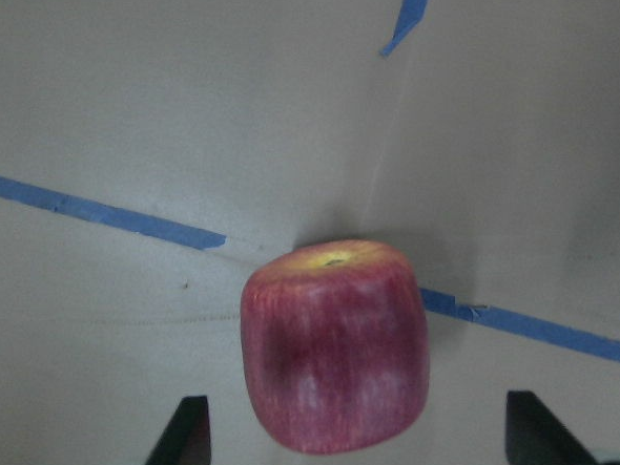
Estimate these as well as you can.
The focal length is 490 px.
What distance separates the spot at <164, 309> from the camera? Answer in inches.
9.4 in
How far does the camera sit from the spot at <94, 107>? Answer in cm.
22.5 cm
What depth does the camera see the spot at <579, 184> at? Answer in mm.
207 mm
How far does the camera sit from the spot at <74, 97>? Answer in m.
0.225 m
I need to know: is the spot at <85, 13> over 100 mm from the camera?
Yes
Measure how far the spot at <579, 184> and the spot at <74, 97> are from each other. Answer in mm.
228 mm
